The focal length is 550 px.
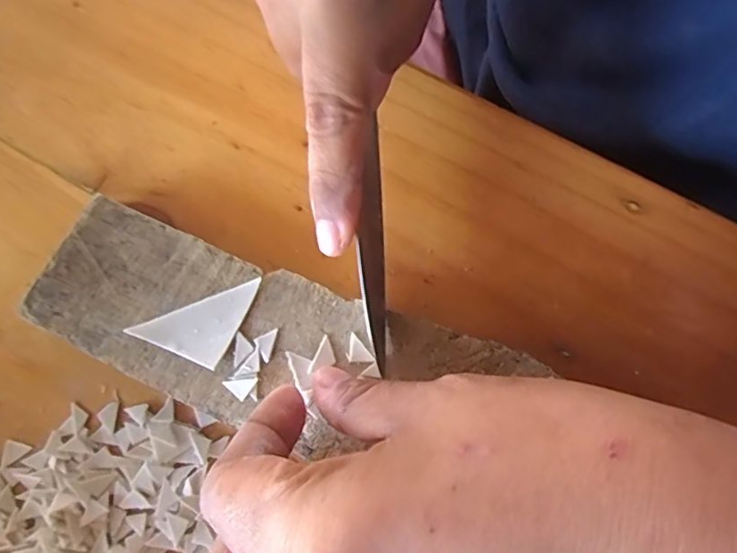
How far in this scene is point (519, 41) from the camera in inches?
11.51

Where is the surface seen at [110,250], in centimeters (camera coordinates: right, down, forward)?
(-9.1, -0.9, 20.0)

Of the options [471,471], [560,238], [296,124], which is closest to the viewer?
[471,471]

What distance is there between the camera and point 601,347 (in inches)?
7.56

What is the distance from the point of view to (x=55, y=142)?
22.9 cm

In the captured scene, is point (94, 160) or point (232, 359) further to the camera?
point (94, 160)

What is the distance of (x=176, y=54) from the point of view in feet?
0.78

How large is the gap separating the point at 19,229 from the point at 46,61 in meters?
0.07

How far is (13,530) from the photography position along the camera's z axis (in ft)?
0.61

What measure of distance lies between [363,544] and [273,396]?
7.4 cm

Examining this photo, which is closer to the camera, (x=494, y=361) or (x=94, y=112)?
(x=494, y=361)

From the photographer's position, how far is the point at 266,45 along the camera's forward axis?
23.2cm

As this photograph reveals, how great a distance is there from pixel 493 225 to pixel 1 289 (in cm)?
18.7

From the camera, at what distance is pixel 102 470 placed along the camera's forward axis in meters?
0.19

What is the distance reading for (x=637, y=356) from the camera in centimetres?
19.0

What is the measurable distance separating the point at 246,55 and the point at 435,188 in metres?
0.10

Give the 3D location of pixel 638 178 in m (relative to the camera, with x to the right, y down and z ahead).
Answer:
(0.103, -0.037, 0.203)

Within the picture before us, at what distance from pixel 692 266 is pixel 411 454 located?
5.80 inches

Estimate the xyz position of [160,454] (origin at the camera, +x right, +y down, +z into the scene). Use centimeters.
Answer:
(-7.0, 6.0, 19.0)

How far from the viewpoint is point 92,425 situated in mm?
199

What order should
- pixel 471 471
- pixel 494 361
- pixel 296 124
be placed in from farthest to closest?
pixel 296 124 → pixel 494 361 → pixel 471 471

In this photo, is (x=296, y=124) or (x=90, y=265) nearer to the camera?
(x=90, y=265)

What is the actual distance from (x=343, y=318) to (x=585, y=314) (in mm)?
87
